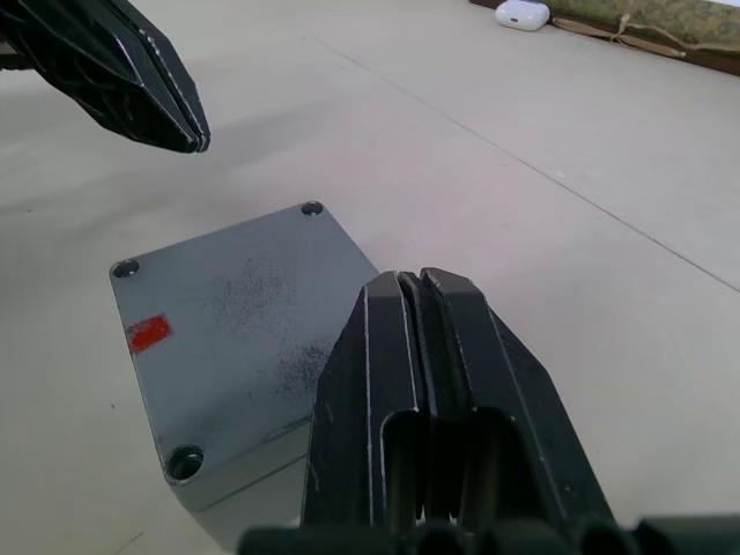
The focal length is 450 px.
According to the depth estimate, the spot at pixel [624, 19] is 17 inches from the camera.
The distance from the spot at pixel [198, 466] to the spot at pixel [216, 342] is 1 inch.
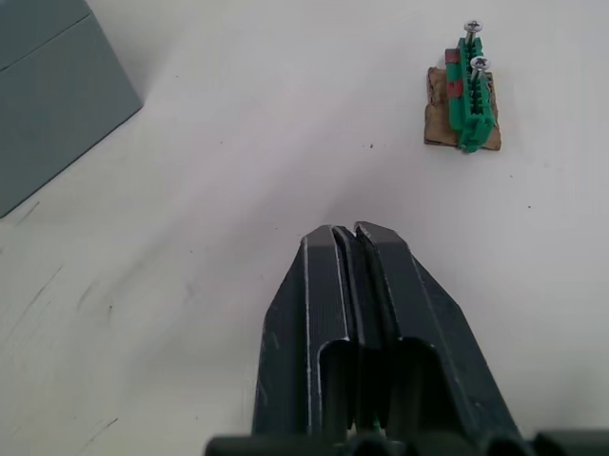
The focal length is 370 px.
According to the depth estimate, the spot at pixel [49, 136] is 5 inches from the camera.
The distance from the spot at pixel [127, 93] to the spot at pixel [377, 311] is 5 inches.
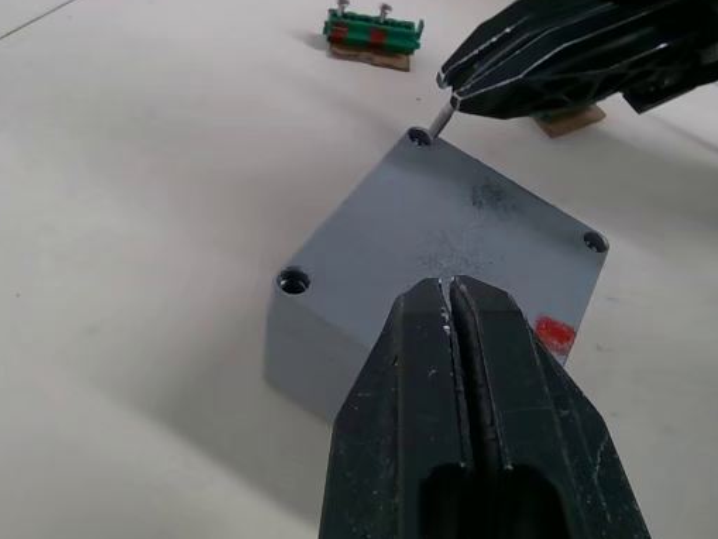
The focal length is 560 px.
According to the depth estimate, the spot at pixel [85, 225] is 8 inches from the camera.
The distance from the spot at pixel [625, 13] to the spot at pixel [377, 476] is 6 inches.
